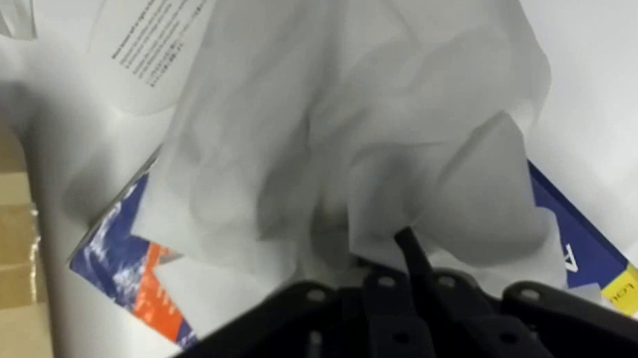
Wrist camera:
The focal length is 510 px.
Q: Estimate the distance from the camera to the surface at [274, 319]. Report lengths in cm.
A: 10.9 cm.
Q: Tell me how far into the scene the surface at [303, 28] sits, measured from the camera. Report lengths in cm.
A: 15.1 cm.
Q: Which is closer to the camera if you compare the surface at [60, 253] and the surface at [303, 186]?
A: The surface at [303, 186].
